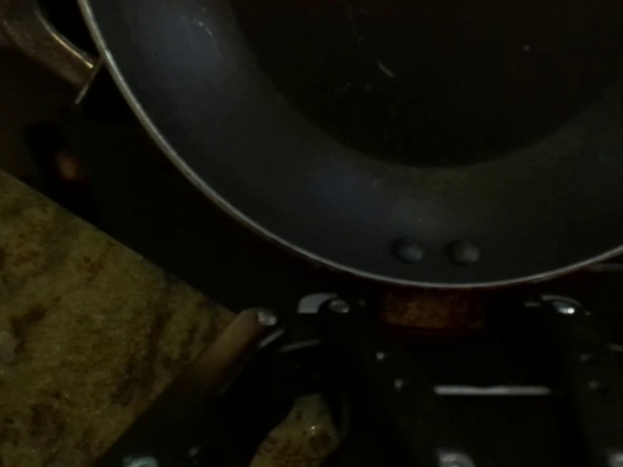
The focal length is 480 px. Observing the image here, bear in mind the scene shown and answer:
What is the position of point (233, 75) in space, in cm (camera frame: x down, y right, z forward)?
(-5.0, -2.4, 15.2)

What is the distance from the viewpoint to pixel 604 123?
153 mm

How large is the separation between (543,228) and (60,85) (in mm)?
207

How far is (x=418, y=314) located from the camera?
0.14m

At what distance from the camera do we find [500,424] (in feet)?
0.28

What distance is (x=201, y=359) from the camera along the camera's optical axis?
0.339ft

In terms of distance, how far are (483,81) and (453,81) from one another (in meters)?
0.01

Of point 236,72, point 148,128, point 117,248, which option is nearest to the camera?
point 148,128

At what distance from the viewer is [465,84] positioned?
156mm

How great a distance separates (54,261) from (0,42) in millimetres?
104

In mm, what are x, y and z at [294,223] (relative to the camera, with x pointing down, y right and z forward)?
(-3, -5, 141)

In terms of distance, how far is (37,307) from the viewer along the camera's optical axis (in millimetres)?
258

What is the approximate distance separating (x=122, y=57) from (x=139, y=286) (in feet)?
0.51

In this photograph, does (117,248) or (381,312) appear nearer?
(381,312)

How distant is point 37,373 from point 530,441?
271mm

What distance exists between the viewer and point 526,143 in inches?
6.32

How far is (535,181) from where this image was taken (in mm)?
156

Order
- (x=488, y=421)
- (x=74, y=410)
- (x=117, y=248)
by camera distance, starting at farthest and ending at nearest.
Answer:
1. (x=74, y=410)
2. (x=117, y=248)
3. (x=488, y=421)

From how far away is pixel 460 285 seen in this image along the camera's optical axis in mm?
132

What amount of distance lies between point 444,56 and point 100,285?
0.20 metres

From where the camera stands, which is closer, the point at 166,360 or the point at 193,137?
the point at 193,137

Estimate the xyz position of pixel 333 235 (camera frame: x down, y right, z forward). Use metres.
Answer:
(0.001, 0.007, 0.143)

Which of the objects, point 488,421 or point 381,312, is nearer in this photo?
point 488,421
